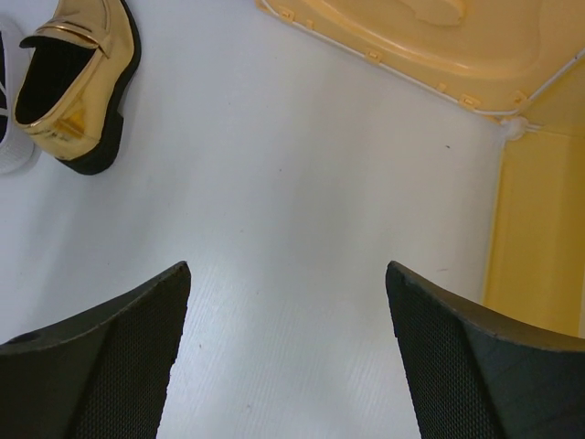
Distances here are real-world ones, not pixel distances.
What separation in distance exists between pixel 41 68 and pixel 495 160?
528 mm

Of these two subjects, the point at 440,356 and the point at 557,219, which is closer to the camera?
the point at 440,356

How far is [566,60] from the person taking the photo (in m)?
0.303

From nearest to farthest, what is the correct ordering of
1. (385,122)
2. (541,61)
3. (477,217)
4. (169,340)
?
(169,340) → (541,61) → (477,217) → (385,122)

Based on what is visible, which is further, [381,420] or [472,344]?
[381,420]

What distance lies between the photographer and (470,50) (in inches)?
14.35

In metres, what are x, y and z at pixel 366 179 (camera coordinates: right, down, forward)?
(0.089, -0.048, 0.421)

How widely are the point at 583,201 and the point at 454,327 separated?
0.421 meters

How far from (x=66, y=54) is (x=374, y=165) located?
37.3 centimetres

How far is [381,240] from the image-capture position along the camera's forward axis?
0.406 m

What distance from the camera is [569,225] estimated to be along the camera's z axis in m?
0.390

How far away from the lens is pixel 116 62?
17.16 inches

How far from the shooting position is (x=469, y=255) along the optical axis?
15.57 inches

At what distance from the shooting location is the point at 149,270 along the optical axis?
0.420 metres

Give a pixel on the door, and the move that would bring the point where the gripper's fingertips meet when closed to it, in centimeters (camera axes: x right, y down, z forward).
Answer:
(430,37), offset (15.2, -21.7, 23.0)

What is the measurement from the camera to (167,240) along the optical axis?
42.5 cm

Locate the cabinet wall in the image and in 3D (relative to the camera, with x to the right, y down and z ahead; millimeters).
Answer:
[538, 229], at (276, 10, 393)

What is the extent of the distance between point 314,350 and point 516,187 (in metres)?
0.294

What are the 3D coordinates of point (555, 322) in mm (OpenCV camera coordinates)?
(280, 108, 373)

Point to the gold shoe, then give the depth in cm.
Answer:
(78, 83), 38.2 cm
